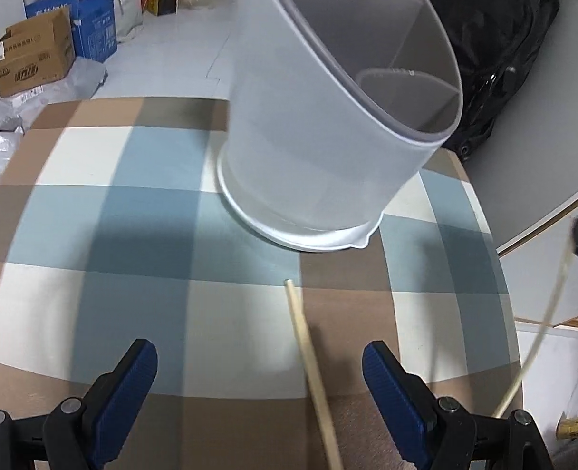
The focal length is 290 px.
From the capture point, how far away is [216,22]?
4.194ft

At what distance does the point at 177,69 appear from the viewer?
0.946 metres

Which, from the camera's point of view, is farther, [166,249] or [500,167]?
[500,167]

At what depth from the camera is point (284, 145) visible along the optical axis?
0.114m

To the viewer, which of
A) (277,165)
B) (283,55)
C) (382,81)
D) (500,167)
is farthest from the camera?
(500,167)

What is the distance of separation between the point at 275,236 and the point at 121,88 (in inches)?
40.35

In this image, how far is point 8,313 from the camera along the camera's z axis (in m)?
0.106

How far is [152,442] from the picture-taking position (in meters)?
0.104

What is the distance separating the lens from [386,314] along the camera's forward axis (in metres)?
0.175

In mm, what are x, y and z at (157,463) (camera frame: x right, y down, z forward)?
(-61, 109, 99)

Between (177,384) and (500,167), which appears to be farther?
(500,167)

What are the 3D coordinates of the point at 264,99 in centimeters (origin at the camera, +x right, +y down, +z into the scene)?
(-0.8, -5.3, 10.4)

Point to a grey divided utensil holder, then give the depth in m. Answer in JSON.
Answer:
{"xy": [321, 134], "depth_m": 0.102}

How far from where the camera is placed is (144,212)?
0.542 feet

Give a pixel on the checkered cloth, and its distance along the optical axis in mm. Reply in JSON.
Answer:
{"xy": [145, 230], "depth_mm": 160}

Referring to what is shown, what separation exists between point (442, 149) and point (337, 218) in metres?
0.236

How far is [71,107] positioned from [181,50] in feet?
3.662

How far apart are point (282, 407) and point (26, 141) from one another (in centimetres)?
28.1

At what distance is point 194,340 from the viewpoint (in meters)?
0.137
